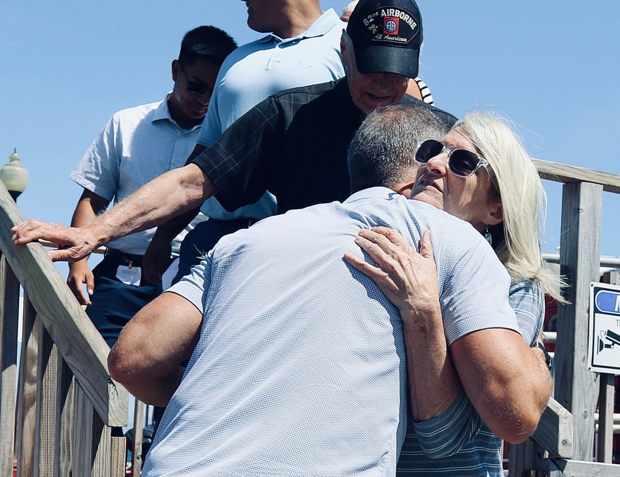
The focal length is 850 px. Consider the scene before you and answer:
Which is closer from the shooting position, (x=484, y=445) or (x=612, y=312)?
(x=484, y=445)

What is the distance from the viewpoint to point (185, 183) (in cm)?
305

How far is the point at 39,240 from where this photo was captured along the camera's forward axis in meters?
2.91

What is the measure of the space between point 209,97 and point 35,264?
173cm

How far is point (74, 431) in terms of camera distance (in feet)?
8.72

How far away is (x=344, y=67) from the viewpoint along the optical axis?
3553 mm

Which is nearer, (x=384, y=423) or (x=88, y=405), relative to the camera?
(x=384, y=423)

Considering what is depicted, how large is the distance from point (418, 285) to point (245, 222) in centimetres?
185

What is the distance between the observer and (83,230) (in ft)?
9.30

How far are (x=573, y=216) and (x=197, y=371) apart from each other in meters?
2.75

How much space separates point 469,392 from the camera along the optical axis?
166cm

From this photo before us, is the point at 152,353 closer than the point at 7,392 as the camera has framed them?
Yes

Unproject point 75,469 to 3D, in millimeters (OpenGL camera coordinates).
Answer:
(-727, -715, -2629)

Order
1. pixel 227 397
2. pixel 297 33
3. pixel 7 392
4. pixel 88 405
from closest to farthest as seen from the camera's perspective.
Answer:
pixel 227 397
pixel 88 405
pixel 7 392
pixel 297 33

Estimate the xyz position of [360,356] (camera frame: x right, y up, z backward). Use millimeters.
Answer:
(97, -226, -1624)

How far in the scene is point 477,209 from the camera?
226 cm

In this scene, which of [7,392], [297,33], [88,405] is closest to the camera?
[88,405]

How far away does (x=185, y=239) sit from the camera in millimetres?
3562

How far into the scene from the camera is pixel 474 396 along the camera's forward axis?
5.41 ft

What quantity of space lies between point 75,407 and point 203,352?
43.2 inches

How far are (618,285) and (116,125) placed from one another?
2617 millimetres

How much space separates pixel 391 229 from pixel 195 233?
5.93ft

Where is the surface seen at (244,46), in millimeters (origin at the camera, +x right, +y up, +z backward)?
(-281, 822, -3641)
